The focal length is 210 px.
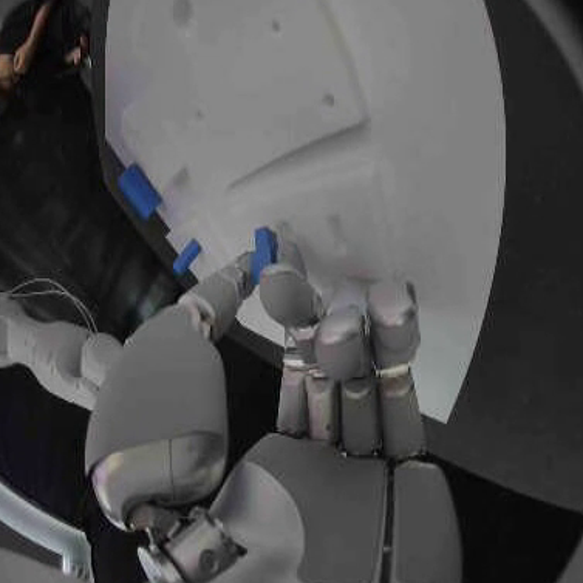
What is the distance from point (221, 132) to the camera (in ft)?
0.354

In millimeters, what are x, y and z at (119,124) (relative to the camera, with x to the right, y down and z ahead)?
(-194, -164, 168)

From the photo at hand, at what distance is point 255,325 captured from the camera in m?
0.367

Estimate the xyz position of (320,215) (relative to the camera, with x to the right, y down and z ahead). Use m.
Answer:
(0.016, -0.032, 0.110)

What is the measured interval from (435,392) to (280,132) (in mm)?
196

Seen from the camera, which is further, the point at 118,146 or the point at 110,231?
the point at 110,231

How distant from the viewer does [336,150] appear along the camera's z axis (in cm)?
8.9

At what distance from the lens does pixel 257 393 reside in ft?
2.703

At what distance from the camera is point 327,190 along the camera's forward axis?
0.320ft

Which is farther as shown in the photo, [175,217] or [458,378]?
[175,217]

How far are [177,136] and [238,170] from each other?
7.0cm

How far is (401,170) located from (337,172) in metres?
0.029

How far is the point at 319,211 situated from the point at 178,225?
23.6 cm

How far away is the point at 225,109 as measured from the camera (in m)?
0.095

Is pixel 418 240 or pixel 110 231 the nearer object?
pixel 418 240

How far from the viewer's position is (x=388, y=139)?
0.072 meters

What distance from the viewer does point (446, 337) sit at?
0.375 feet
